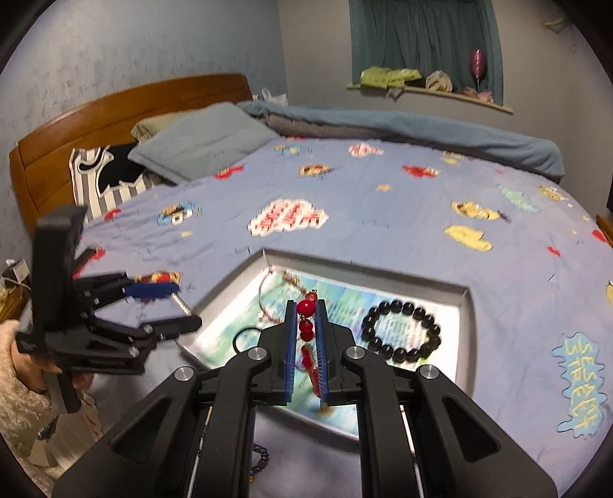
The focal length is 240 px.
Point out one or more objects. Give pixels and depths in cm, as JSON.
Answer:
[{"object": "wooden headboard", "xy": [127, 100], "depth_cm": 78.1}]

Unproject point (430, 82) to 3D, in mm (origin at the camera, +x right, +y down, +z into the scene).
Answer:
(1205, -1593, 1551)

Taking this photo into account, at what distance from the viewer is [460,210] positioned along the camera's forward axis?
434 mm

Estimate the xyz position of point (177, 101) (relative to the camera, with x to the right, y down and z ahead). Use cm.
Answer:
(-74.2, -89.0, 104.8)

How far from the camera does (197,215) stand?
539 millimetres

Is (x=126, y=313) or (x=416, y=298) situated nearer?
(x=416, y=298)

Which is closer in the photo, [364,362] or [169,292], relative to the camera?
[364,362]

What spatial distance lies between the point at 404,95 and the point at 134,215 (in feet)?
7.31

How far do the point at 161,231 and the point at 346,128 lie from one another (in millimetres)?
957

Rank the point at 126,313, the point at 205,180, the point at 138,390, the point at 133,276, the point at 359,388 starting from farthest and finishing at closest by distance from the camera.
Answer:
the point at 205,180
the point at 133,276
the point at 126,313
the point at 138,390
the point at 359,388

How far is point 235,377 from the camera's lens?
0.07 metres

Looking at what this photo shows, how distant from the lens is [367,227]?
1.380ft

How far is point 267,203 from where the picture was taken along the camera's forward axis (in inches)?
21.60

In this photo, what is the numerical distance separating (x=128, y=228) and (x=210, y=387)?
26.87 inches

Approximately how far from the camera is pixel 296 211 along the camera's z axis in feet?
1.64

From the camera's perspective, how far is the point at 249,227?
46.7 centimetres

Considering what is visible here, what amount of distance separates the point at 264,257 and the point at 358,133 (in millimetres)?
948

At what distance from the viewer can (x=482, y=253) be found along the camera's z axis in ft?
1.03
